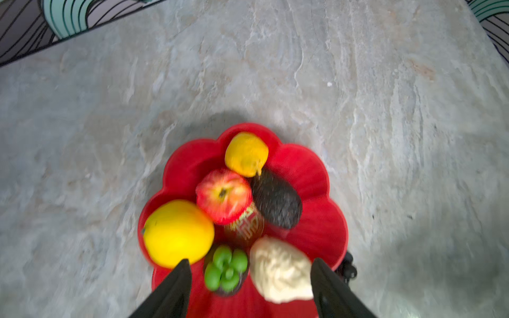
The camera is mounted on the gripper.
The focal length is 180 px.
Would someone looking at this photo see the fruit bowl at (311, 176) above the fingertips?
Yes
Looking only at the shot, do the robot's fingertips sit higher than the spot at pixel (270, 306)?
Yes
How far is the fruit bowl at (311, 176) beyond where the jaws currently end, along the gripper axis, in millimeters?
Approximately 149 mm
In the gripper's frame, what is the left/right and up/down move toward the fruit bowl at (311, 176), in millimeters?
Right 85 mm, then down 37 mm
